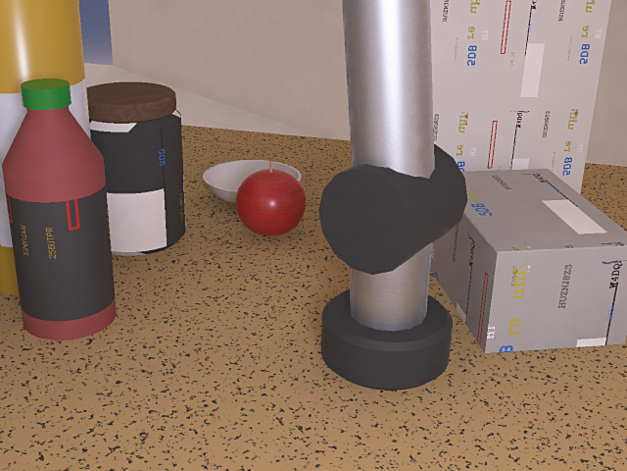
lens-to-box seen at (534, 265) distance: 54 centimetres
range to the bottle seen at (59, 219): 54 centimetres
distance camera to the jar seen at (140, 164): 66 centimetres
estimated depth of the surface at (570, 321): 57 centimetres
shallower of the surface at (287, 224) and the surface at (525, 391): The surface at (525, 391)
